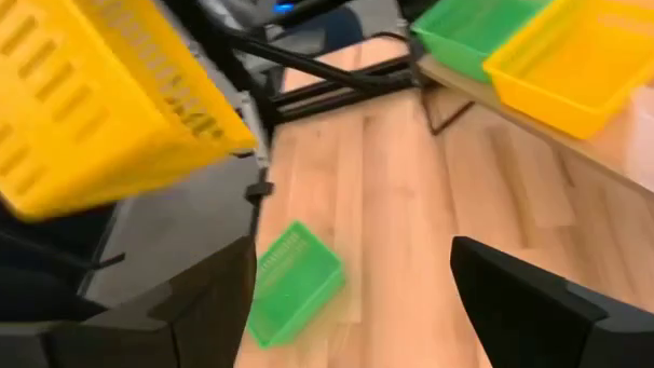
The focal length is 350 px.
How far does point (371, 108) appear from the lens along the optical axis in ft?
2.196

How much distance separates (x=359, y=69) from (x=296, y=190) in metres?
0.272

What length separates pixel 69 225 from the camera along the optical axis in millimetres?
1998

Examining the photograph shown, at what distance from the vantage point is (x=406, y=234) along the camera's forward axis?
0.504 metres

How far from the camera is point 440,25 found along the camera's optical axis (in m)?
0.436

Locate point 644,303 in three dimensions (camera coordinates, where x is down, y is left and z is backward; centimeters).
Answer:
(12.3, -32.6, -35.5)

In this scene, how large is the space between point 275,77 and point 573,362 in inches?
35.46

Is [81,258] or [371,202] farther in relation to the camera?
[81,258]

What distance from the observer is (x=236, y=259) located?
0.086 metres

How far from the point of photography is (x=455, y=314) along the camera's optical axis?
421mm

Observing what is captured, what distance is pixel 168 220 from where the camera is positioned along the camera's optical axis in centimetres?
208.9

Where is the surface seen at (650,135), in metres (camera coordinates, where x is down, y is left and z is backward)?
(-0.034, -0.226, -0.244)

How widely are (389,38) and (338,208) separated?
408 millimetres

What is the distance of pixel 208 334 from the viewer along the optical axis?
7.1 centimetres

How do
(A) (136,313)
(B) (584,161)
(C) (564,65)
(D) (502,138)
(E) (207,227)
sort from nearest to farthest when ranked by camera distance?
(A) (136,313)
(B) (584,161)
(C) (564,65)
(D) (502,138)
(E) (207,227)

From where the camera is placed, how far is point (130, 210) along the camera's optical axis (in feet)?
7.618

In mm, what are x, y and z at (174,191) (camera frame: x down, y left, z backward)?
(49, 982, -2232)

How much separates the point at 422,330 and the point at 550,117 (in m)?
0.279

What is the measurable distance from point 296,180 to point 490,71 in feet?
1.290

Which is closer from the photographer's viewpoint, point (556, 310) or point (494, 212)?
point (556, 310)

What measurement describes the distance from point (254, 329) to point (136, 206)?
2.199 metres

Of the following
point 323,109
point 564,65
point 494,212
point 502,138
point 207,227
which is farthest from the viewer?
point 207,227

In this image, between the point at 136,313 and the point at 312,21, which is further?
the point at 312,21
